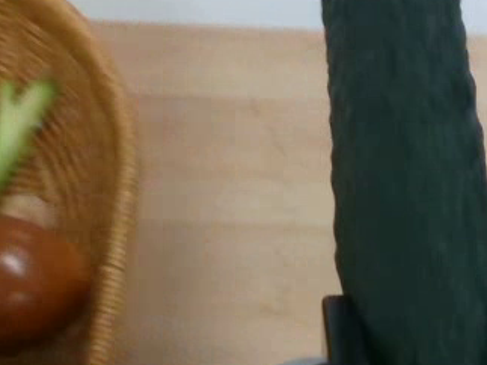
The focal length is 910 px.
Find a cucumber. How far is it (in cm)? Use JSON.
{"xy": [422, 264], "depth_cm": 17.2}
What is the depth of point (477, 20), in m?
0.525
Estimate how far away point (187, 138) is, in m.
0.476
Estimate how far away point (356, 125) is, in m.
0.186
